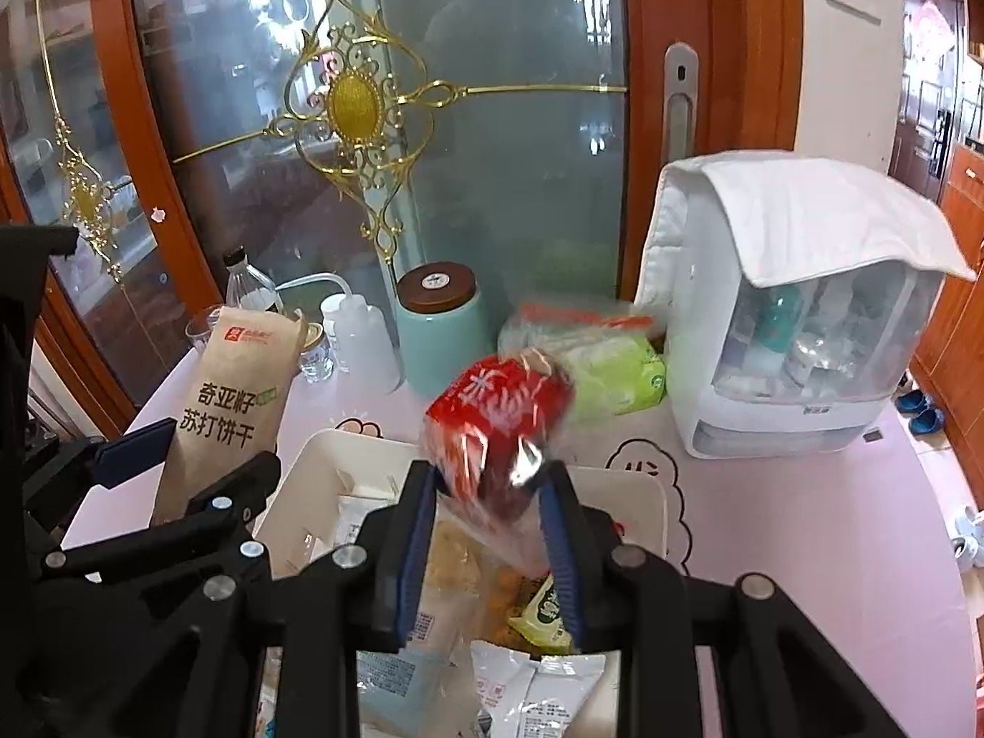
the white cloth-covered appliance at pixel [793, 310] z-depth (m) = 0.311
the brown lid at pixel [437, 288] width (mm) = 85
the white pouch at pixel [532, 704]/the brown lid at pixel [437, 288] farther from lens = brown lid
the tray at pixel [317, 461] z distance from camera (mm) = 390
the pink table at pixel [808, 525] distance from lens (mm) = 338
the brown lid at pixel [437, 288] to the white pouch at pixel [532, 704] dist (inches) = 15.7
